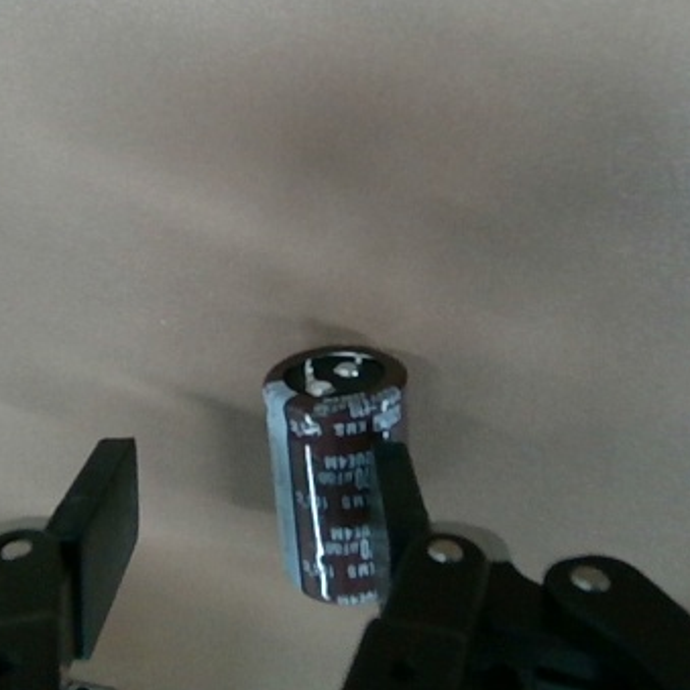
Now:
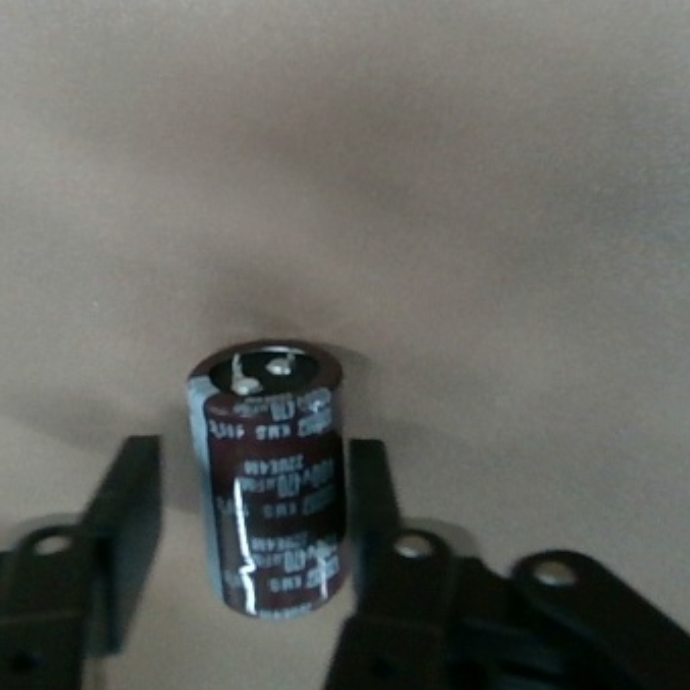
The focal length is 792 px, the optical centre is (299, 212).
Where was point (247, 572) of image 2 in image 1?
[322, 561]
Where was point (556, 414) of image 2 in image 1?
[595, 406]
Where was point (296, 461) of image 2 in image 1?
[371, 454]
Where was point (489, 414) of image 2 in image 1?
[533, 408]
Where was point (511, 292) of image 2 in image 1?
[549, 294]
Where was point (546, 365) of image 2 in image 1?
[584, 360]
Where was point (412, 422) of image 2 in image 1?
[461, 418]
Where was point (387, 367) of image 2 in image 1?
[436, 368]
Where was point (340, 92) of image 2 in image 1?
[385, 117]
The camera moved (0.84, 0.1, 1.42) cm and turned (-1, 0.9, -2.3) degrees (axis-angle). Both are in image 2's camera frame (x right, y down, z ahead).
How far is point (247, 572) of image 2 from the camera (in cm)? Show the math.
Same point in image 1: (322, 561)
Lens distortion: small
Without the rotation = (322, 561) rotated by (1, -0.9, 2.3) degrees = (296, 545)
Shift in x = 296 − 247 = 49 px
Pixels from centre = 296 − 299 = -3 px
Depth = (focal length × move right − pixels from centre × move ahead) ÷ shift = (792 × 0.84 − (-3) × 1.42) ÷ 49 = (665.28 − (-4.26)) ÷ 49 = 669.54 ÷ 49 = 13.7 cm
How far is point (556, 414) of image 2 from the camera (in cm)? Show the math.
Same point in image 1: (595, 406)
Lens distortion: small
Without the rotation = (595, 406) rotated by (1, -0.9, 2.3) degrees = (572, 402)
Shift in x = 572 − 556 = 16 px
Pixels from centre = 572 − 299 = 273 px
Depth = (focal length × move right − pixels from centre × move ahead) ÷ shift = (792 × 0.84 − 273 × 1.42) ÷ 16 = (665.28 − 387.66) ÷ 16 = 277.62 ÷ 16 = 17.4 cm
